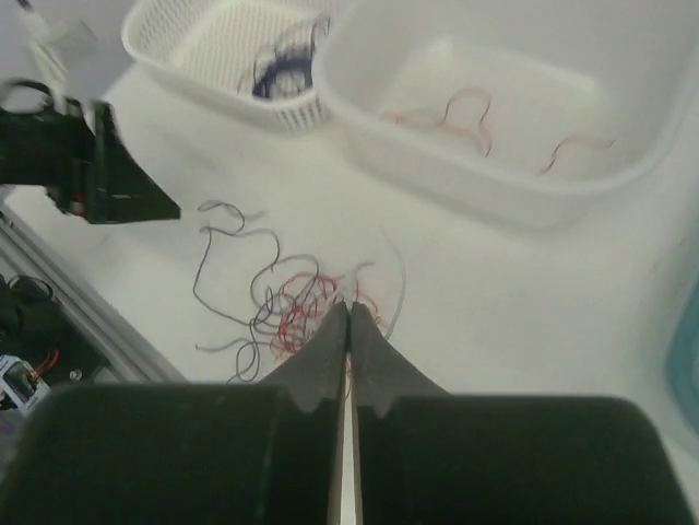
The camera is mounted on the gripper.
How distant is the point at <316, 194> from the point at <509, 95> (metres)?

0.287 metres

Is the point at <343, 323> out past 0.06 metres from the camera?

Yes

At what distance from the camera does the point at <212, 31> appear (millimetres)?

701 millimetres

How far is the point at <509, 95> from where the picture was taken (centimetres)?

56.0 centimetres

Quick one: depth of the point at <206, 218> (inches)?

22.9 inches

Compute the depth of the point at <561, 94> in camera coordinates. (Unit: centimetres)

54.5 centimetres

